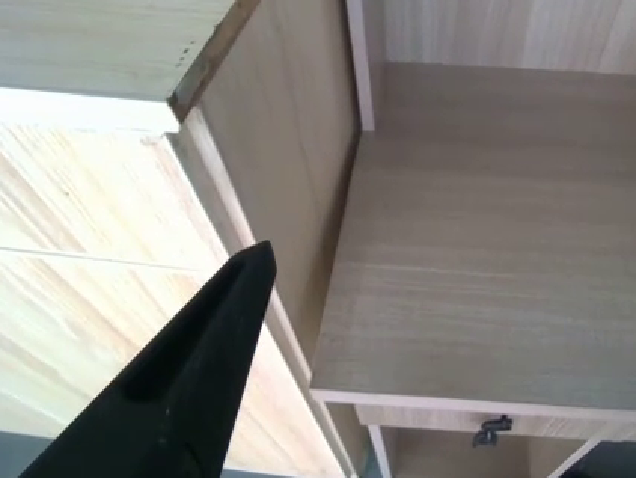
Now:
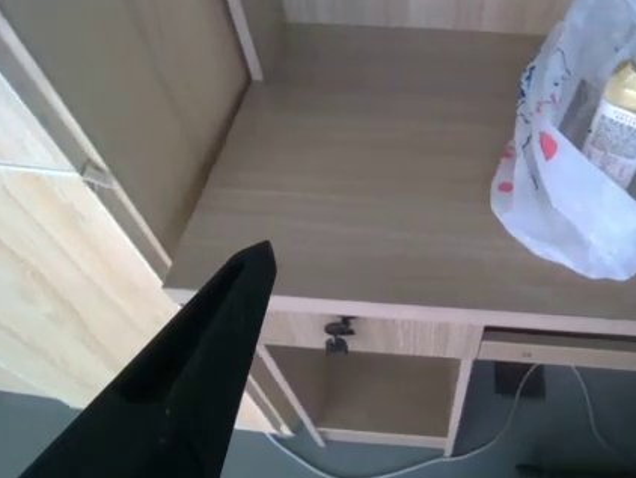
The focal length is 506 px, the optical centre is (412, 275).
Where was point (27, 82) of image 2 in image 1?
[210, 187]
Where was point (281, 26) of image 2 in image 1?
[384, 67]
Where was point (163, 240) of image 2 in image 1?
[295, 325]
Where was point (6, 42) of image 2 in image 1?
[199, 149]
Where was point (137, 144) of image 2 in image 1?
[284, 228]
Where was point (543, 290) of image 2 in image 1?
out of view
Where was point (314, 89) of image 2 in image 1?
[431, 141]
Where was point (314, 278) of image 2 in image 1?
[477, 375]
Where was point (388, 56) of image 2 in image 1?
[503, 102]
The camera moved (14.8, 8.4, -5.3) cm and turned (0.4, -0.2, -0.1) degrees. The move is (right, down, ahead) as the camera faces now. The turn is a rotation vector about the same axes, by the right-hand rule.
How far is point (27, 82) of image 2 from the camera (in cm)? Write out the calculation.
In image 1: (210, 187)
Lens distortion: small
With the camera's turn undone = (210, 187) rotated by (-0.4, 0.2, 0.1) degrees = (212, 190)
Disparity in x = 212 - 27 = 185 px
Pixels from centre = 212 - 412 = -200 px
Depth = (focal length * move right - pixels from centre * move ahead) / disparity = (506 * 14.8 - (-200) * (-5.3)) / 185 = (7488.8 - 1060) / 185 = 6428.8 / 185 = 34.8 cm
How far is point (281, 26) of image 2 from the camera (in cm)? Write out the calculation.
In image 1: (384, 67)
Lens distortion: small
With the camera's turn undone = (384, 67) rotated by (-0.4, 0.2, 0.1) degrees = (386, 71)
Disparity in x = 386 - 281 = 105 px
Pixels from centre = 386 - 412 = -26 px
Depth = (focal length * move right - pixels from centre * move ahead) / disparity = (506 * 14.8 - (-26) * (-5.3)) / 105 = (7488.8 - 137.8) / 105 = 7351 / 105 = 70.0 cm
